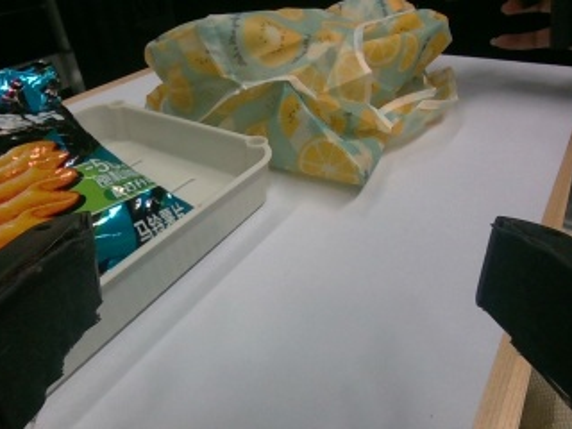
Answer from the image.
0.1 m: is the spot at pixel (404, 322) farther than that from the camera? Yes
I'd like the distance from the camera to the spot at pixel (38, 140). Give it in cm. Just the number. 21.6
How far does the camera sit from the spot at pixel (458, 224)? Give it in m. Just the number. 0.275
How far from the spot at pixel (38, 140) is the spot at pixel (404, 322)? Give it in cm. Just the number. 23.2
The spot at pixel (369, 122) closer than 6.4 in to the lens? No
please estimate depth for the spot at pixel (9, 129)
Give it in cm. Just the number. 21.7
